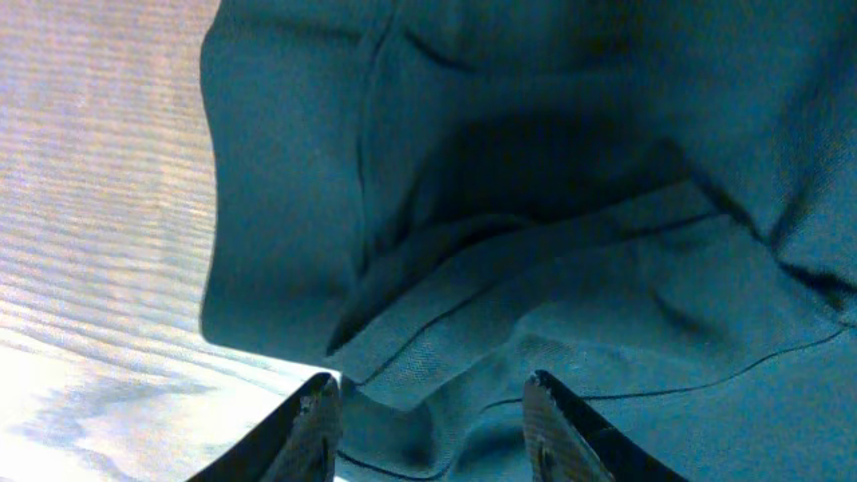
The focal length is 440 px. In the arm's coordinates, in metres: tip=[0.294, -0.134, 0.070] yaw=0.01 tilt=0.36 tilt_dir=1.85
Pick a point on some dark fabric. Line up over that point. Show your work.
Dark fabric: pixel (537, 181)
Going straight down, the gripper lands at: (444, 324)
Error right in the picture ≈ 0.032 m
Error up in the picture ≈ 0.049 m
Picture right, in the arm's axes = (cos(yaw), sin(yaw)) = (cos(0.01), sin(0.01)) = (1.000, 0.010)
Picture up, in the arm's axes = (-sin(yaw), cos(yaw)) = (-0.010, 1.000)
Move = error right × picture right + error up × picture up = 0.032 × (1.000, 0.010) + 0.049 × (-0.010, 1.000) = (0.032, 0.049) m
Target = tip + move = (0.294, -0.134) + (0.032, 0.049) = (0.326, -0.085) m
Length of the move = √(0.032² + 0.049²) = 0.059 m
Lined up before the move (within 0.02 m)? 0.059 ≥ 0.02, so no
